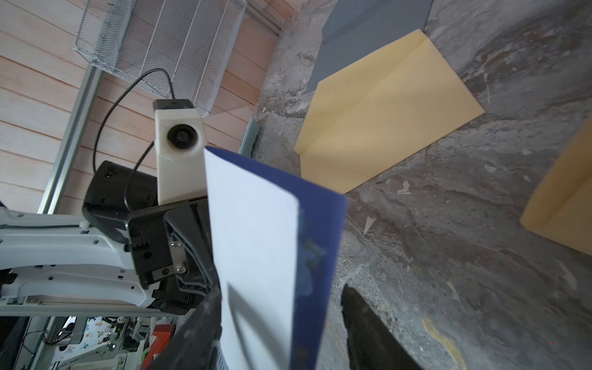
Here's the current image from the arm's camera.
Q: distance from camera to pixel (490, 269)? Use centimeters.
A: Depth: 13.6 cm.
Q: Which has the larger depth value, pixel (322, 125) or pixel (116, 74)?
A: Pixel (116, 74), by depth.
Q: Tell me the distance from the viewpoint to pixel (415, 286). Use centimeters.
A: It's about 16.9 cm away.
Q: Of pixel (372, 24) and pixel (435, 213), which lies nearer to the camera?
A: Pixel (435, 213), by the look of it.
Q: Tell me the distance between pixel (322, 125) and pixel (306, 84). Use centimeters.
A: Approximately 14.4 cm.
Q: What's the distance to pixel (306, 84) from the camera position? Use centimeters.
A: The depth is 43.8 cm.
